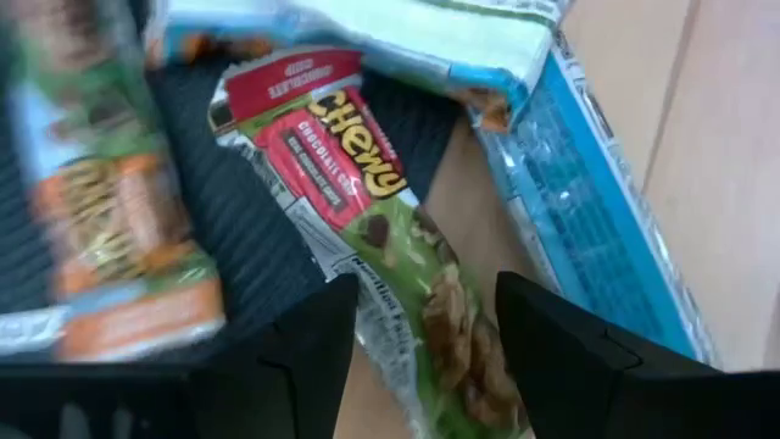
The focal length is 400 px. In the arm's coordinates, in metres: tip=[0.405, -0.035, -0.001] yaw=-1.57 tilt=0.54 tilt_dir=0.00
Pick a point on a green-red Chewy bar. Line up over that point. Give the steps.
Green-red Chewy bar: at (371, 238)
Spot straight below the gripper: (429, 292)
Offset right in the picture ≈ -0.015 m
Offset up in the picture ≈ 0.012 m
Picture right, in the arm's axes = (cos(yaw), sin(yaw)) = (cos(-1.57), sin(-1.57)) = (0.001, -1.000)
Picture up, in the arm's axes = (-sin(yaw), cos(yaw)) = (1.000, 0.001)
Move = offset right × picture right + offset up × picture up = -0.015 × (0.001, -1.000) + 0.012 × (1.000, 0.001) = (0.012, 0.015) m
New position = tip + move = (0.405, -0.035) + (0.012, 0.015) = (0.417, -0.020) m
Distance to move = √(0.012² + 0.015²) = 0.019 m
Lined up before the move (within 0.02 m)? 0.019 < 0.02, so yes
